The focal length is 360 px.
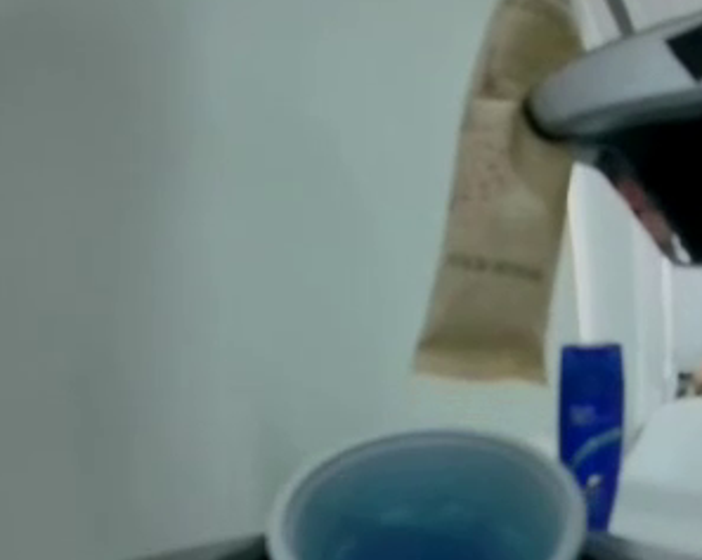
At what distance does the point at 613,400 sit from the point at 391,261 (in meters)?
0.28

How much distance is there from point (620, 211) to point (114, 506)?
1262 millimetres

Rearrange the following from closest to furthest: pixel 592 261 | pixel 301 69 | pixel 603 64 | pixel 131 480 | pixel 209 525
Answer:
pixel 603 64, pixel 131 480, pixel 209 525, pixel 301 69, pixel 592 261

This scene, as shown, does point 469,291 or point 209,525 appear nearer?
point 469,291

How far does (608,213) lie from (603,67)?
1095 millimetres

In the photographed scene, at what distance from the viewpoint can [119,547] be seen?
19.3 cm

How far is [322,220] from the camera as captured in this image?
365mm

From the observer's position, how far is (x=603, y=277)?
3.055 ft

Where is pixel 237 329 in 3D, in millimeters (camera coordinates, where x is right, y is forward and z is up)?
(-94, 291, -38)

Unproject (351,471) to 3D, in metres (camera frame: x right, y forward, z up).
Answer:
(-0.002, 0.100, -0.059)

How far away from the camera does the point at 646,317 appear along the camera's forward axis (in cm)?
98.2

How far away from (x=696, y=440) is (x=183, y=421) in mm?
1259

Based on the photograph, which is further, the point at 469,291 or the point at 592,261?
the point at 592,261

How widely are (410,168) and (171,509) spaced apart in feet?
1.49

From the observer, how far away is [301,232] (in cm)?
34.6

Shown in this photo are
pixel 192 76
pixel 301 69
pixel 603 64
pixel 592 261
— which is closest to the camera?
pixel 603 64

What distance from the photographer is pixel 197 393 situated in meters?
0.26

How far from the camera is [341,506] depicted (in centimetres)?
9.7

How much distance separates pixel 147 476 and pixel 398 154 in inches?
17.14

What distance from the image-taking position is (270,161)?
13.19 inches

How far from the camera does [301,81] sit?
37.2 centimetres

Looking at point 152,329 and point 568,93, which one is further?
point 152,329

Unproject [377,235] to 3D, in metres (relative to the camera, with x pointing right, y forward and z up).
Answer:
(0.029, 0.413, 0.052)
